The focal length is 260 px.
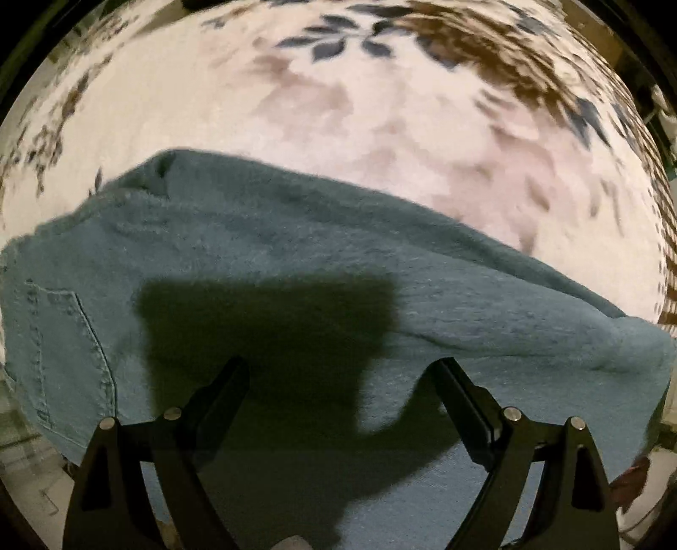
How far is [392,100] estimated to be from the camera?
5.95 inches

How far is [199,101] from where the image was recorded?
148 mm

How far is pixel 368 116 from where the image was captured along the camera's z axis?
0.15 meters

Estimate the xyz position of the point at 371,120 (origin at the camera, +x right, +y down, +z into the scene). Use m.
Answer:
(0.017, -0.114, 0.149)

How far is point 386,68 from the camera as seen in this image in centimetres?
15.2

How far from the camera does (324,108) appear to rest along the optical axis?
0.15 m

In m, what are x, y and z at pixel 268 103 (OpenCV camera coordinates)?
(-0.056, -0.134, 0.147)

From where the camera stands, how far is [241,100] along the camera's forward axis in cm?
14.8

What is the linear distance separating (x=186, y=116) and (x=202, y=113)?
0.054 ft

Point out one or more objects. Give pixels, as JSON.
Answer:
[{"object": "floral bedspread", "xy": [338, 127]}, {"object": "back pocket", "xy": [72, 347]}]

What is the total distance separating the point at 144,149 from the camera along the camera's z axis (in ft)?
0.47

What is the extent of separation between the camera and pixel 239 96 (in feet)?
0.49
